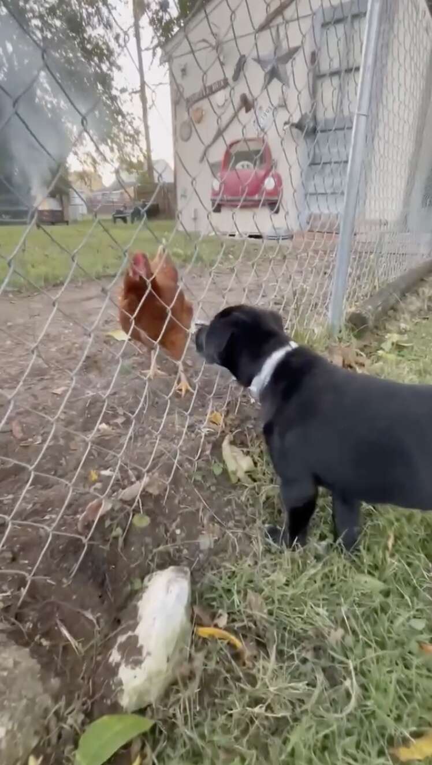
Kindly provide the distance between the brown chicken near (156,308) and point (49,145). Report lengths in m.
0.81 metres
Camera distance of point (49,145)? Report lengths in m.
0.85 metres
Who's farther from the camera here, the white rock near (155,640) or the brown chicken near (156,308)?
the brown chicken
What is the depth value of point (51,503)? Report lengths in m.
1.22 metres
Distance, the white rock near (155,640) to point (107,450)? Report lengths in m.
0.43 metres
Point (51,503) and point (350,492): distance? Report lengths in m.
0.56 metres
